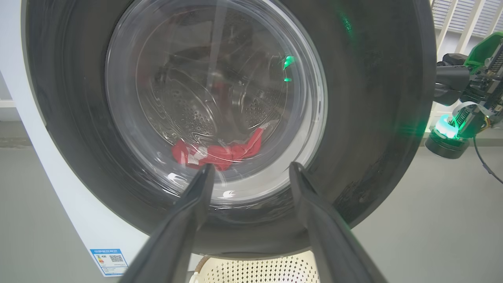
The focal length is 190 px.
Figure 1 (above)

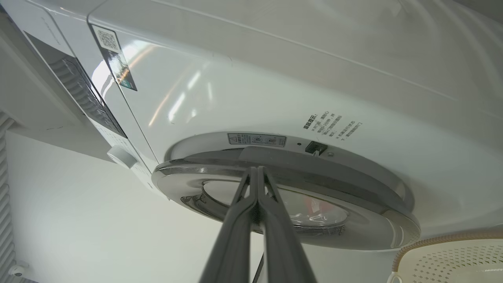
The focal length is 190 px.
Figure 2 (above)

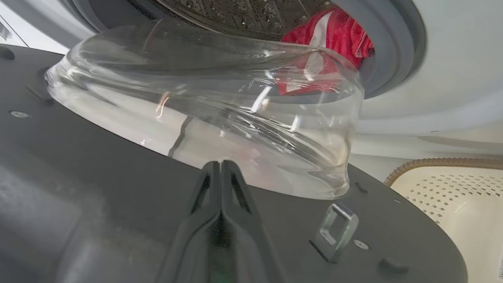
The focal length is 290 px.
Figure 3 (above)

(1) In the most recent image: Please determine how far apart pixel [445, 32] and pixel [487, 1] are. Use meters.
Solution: 0.031
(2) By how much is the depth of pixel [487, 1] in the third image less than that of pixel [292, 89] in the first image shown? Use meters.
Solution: 0.167
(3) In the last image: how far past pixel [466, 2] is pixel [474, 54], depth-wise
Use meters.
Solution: 0.043
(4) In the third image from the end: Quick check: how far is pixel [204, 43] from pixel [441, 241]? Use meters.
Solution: 0.880
